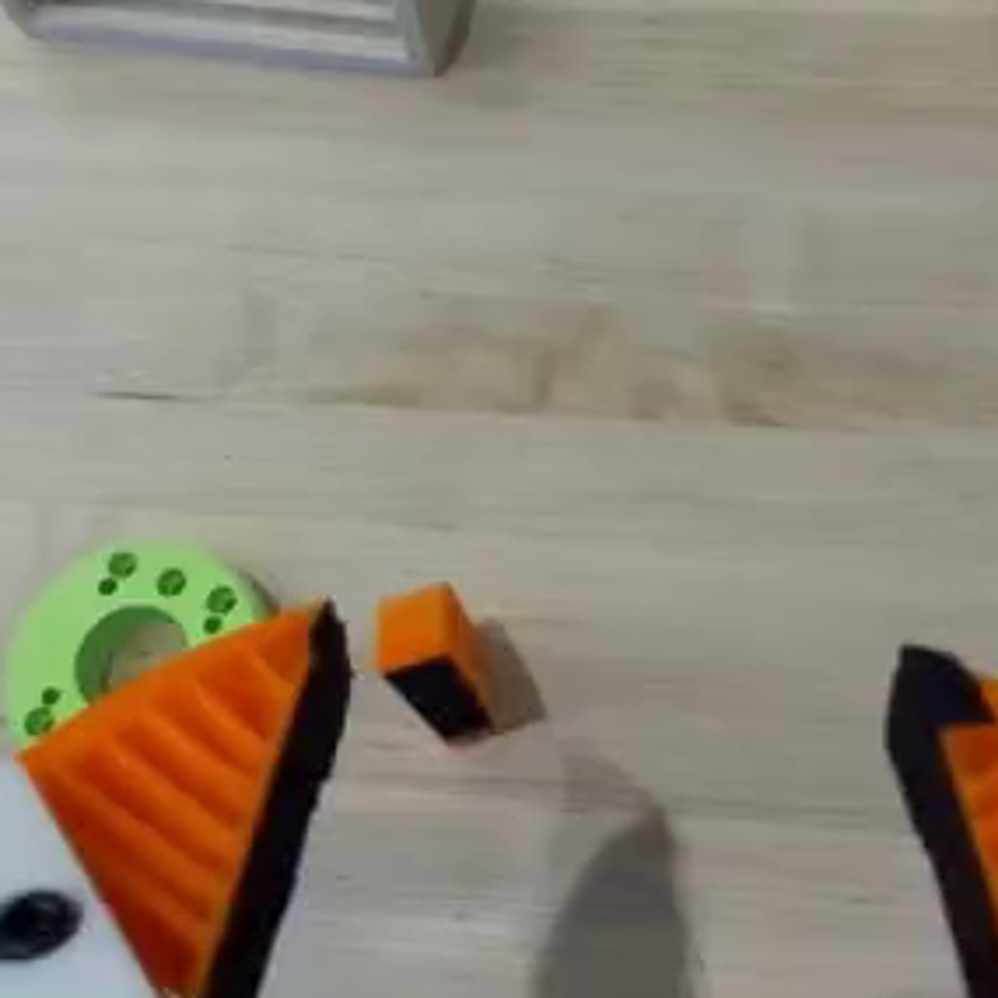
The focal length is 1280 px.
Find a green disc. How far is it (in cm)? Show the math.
Pixel: (141, 593)
Edges: (9, 676), (219, 564)
Apparent size = sqrt((219 - 9)^2 + (676 - 564)^2) = 238 px
Physical size ≈ 7.7 cm
Depth = focal length * physical size / apparent size = 1280 * 7.7 / 238 = 41.4 cm
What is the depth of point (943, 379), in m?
0.45
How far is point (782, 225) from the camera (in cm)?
47.2
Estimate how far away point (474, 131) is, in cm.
50.0
